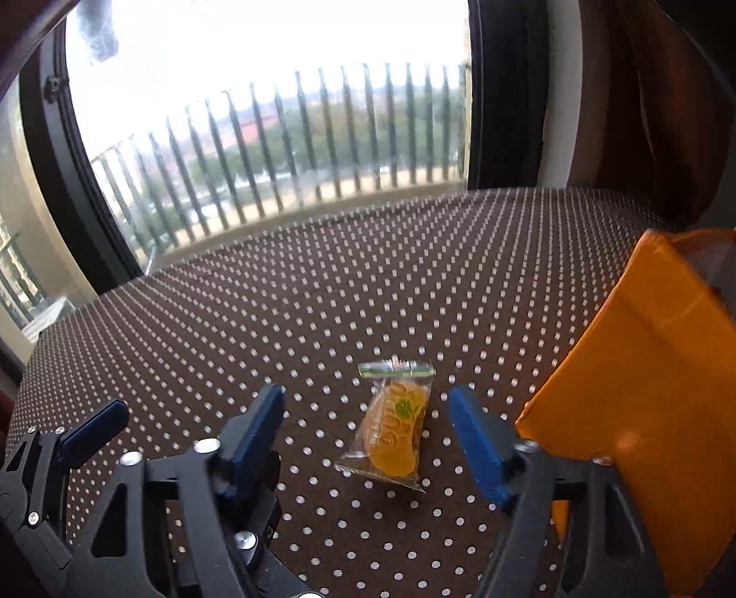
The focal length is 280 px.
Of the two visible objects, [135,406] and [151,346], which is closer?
[135,406]

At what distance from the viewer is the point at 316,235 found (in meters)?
0.264

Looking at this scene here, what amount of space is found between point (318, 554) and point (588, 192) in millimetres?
570

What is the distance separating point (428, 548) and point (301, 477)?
71 mm

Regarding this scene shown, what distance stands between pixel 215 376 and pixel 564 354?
23.6cm

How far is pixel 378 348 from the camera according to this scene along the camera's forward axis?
0.571 feet

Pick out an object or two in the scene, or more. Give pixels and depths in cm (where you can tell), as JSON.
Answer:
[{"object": "dark curtain", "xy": [644, 115]}, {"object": "brown dotted tablecloth", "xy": [321, 299], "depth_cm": 20.6}, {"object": "orange paper bag", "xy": [644, 391]}, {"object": "large window", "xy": [275, 137]}]

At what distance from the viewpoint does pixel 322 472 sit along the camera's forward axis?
5.01 inches

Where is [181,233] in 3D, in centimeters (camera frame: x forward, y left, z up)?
(42.7, 35.8, 16.3)

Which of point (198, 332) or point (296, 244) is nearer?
point (198, 332)

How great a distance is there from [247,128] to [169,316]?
1.094 feet

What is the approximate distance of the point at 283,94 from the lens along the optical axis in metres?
0.322

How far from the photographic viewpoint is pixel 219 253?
0.866 ft

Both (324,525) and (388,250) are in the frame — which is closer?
(324,525)

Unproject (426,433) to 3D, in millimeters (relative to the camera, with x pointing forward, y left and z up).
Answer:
(140, -28, -59)

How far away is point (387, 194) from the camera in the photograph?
520mm

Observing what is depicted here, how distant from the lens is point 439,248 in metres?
0.236

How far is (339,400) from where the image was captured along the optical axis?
154 millimetres
